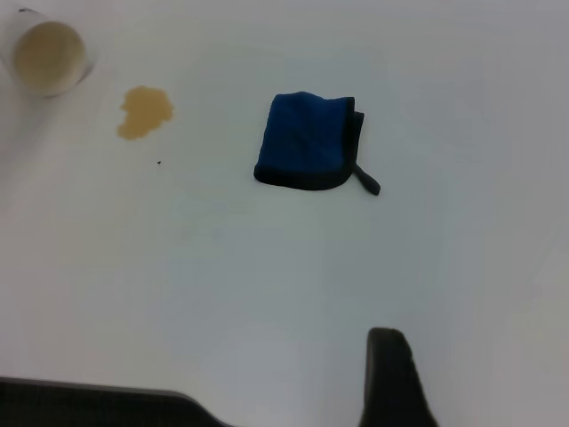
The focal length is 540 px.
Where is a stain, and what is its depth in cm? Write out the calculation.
Pixel: (145, 112)
Edges: (123, 111), (171, 118)
Span in the image = √((171 - 123)² + (118 - 111)²) = 49 px
Real span ≈ 5.9 cm
Distance = focal length × real span / span in the image = 540 × 5.9 / 49 = 65.0 cm
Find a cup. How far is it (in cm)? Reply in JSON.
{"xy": [48, 54], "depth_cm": 63.6}
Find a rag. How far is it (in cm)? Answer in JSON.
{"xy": [306, 141], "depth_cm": 58.5}
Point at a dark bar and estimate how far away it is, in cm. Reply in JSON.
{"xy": [89, 405], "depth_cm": 46.2}
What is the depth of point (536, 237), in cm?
53.9
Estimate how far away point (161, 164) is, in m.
0.596
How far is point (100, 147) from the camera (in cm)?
61.1
